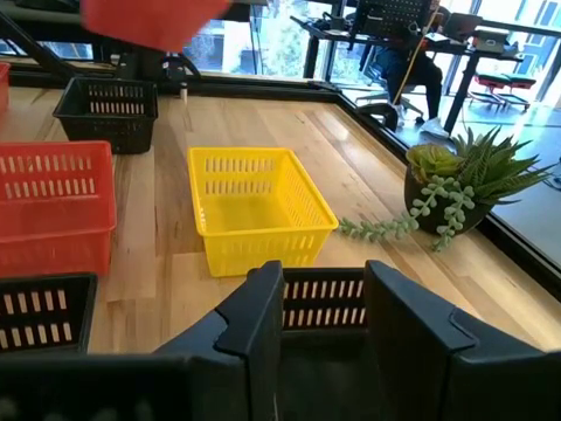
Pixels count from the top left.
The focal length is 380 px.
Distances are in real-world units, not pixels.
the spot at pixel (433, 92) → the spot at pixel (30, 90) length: 346.0 cm
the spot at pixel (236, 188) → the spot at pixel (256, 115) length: 31.0 cm
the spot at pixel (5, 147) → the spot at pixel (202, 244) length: 19.9 cm
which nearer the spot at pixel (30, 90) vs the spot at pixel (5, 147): the spot at pixel (5, 147)
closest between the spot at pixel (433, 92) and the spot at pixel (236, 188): the spot at pixel (236, 188)
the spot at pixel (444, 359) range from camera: 6.2 cm
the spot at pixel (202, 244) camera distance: 36.3 cm
